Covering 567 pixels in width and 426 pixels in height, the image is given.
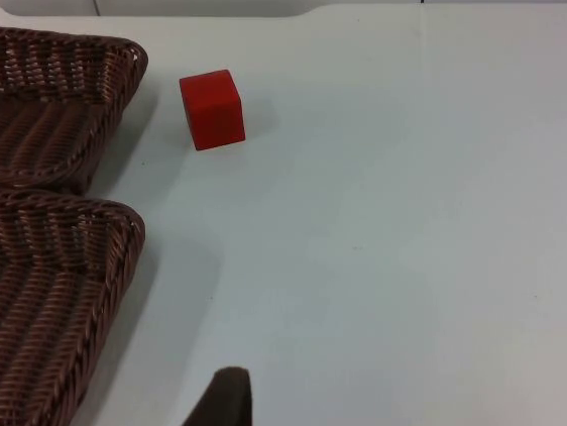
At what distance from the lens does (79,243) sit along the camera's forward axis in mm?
465

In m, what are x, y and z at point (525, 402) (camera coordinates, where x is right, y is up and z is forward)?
(0.157, -0.123, 0.400)

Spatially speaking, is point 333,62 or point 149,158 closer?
point 149,158

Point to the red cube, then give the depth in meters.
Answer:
(211, 108), 0.555 meters

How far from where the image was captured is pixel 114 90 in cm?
55.1

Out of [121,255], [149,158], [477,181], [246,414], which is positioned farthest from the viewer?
[149,158]

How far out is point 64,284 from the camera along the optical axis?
469 mm

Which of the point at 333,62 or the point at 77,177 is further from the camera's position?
the point at 333,62

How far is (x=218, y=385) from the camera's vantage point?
4.07 inches

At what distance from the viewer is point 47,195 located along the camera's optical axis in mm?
465

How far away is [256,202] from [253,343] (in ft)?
0.46

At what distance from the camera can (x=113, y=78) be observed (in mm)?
598

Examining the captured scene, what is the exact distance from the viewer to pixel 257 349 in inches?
17.15

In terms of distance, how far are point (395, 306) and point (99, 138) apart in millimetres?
276

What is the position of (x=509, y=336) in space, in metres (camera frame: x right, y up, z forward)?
(0.159, -0.087, 0.434)

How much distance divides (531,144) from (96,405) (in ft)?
1.41

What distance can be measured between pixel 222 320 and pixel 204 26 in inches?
16.13

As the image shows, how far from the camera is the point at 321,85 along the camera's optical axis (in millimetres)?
645
